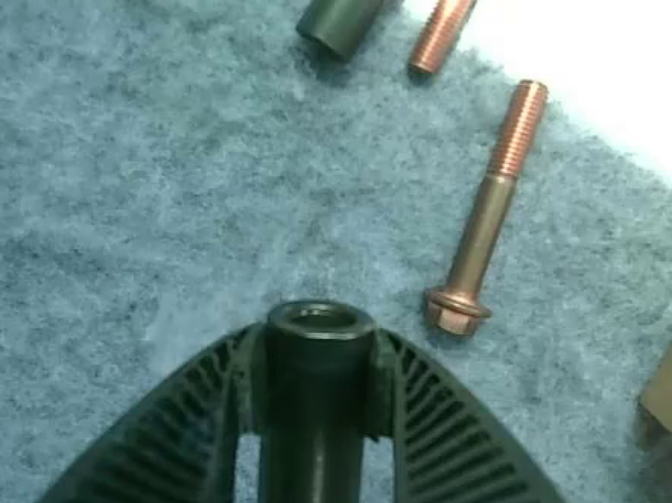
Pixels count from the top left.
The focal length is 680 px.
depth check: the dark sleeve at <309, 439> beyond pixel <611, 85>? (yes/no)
No.
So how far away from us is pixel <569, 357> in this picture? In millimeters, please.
~205 millimeters.
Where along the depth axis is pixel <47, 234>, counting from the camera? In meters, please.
~0.205 meters.
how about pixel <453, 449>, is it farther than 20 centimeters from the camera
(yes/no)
No.
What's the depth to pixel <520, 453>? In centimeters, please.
~9.4 centimeters.
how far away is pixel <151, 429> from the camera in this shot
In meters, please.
~0.098 meters.
